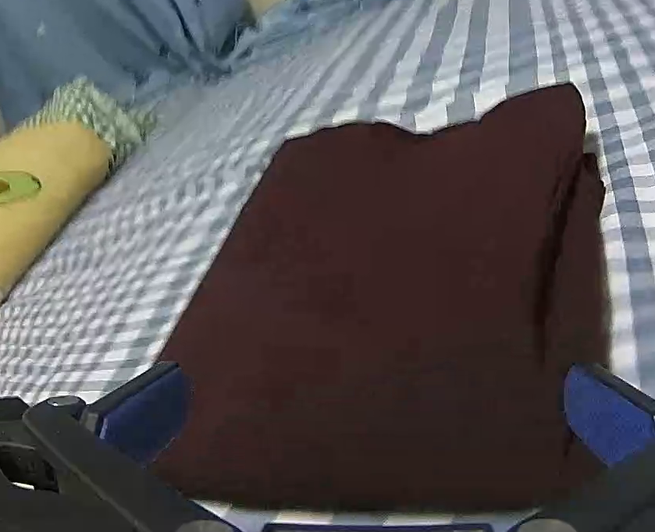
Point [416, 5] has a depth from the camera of one hundred one centimetres.
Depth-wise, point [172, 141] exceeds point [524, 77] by forty-nine centimetres.
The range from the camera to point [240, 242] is forty-four centimetres.
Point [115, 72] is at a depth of one hundred fifty-eight centimetres.
